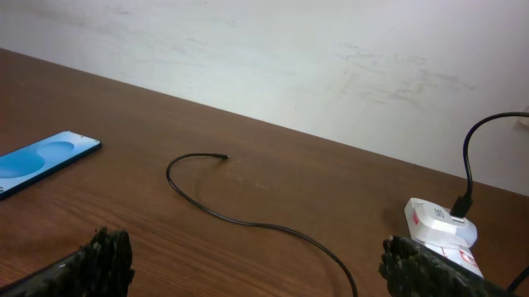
(1) Forward gap along the gripper's axis between gripper tips and the phone near (30, 163), in mm?
Solution: 243
(2) Where does the phone near (30, 163) sit, left or right, with respect to the gripper?
Solution: left
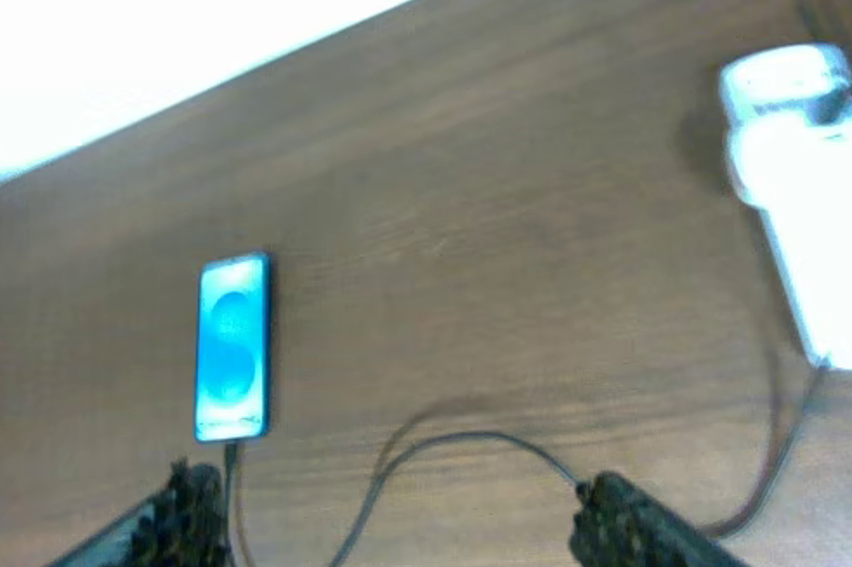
(3) Forward gap along the gripper's axis between gripper tips and the phone near (231, 354), in mm?
Solution: 350
(4) Where does the white adapter near (818, 177) sit, left or right, with respect to the gripper?
Solution: right
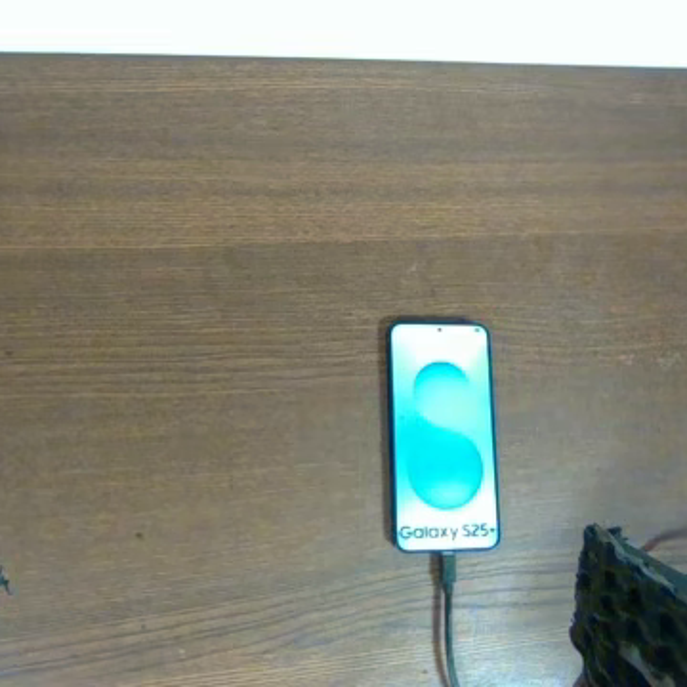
(5) Forward gap along the gripper's axis between gripper tips and the phone near (439, 392), in mm?
Solution: 309
(6) Where does the phone near (439, 392) sit, left or right, with respect to the gripper?
Solution: right
